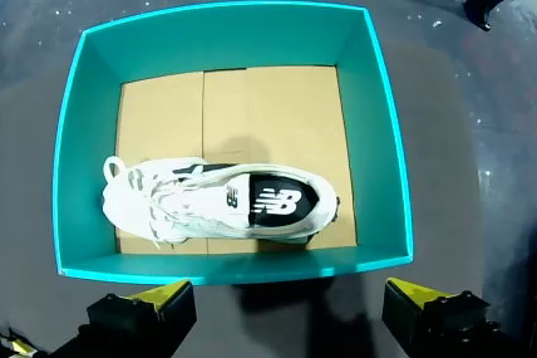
1. If this image were split down the middle into two tiles, which tile would hold the shoe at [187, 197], right or left?
Left.
2. Pulling the shoe toward the side edge of the photo it's closest to: right or left?
Left.
